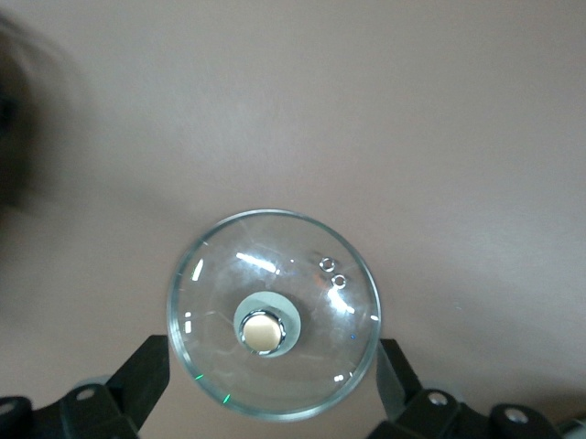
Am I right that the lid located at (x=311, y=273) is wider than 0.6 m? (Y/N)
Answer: N
